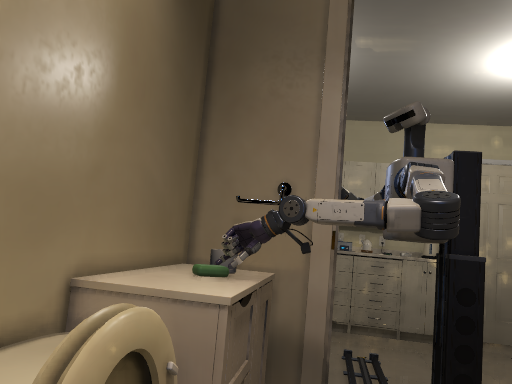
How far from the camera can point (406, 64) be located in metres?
3.44

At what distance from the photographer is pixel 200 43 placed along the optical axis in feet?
4.54

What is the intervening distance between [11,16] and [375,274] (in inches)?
168.53

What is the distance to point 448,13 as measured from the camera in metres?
2.66

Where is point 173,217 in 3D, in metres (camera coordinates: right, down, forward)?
(-0.250, 0.077, 1.255)

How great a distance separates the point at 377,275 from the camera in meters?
4.39

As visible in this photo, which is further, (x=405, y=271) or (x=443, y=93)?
(x=405, y=271)

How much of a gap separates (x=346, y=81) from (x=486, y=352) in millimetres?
3864

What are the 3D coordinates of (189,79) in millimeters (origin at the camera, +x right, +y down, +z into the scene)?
(-209, -354, 1307)

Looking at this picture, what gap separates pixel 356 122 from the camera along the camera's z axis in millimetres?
5085

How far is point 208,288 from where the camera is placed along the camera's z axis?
800mm

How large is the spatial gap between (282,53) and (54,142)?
936mm

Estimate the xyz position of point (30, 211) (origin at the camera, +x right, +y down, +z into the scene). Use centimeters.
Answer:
(-35.6, 3.1, 65.6)

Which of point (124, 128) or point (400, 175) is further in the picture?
point (400, 175)

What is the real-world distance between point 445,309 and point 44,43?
51.93 inches

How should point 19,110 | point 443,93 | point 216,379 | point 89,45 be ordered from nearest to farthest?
point 19,110 < point 216,379 < point 89,45 < point 443,93

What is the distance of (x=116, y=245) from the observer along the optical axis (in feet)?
3.05

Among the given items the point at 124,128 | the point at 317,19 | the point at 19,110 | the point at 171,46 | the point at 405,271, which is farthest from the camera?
the point at 405,271

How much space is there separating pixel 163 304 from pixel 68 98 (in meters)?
0.40

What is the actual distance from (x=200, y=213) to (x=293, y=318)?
0.46 metres

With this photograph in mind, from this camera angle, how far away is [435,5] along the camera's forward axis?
258.7cm

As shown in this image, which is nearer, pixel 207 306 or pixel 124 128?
pixel 207 306

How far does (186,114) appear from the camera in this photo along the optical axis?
130.2 cm
